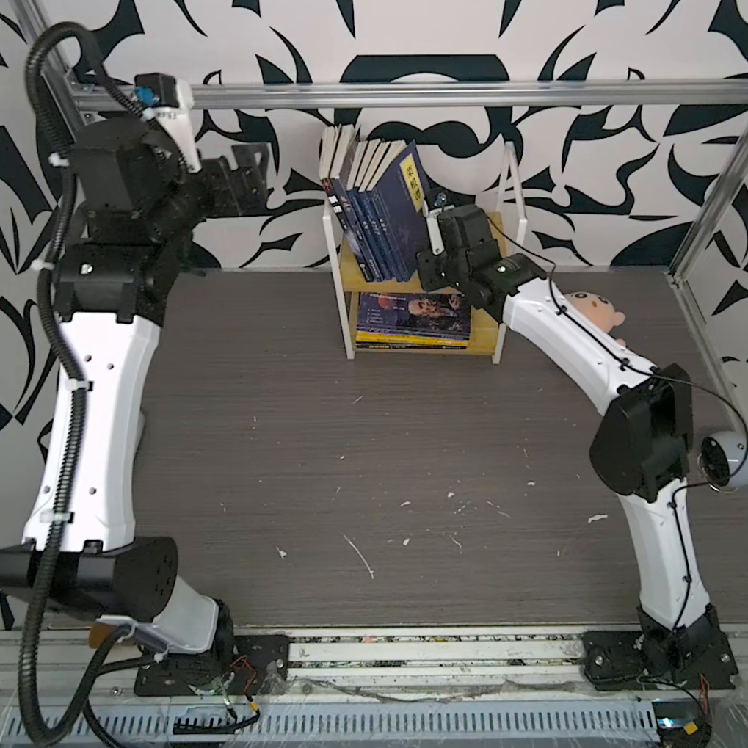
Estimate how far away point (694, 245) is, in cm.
121.0
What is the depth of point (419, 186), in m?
0.92
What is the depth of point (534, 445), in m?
0.97
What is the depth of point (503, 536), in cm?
87.0
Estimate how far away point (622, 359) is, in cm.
58.8
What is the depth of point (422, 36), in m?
0.90
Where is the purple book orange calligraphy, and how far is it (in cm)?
(338, 190), 80.4 cm
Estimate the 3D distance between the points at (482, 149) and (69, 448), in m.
0.89
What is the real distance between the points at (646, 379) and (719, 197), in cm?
73.8
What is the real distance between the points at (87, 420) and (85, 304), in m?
0.09
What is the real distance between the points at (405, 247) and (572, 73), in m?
0.41
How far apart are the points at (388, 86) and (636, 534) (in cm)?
77.9
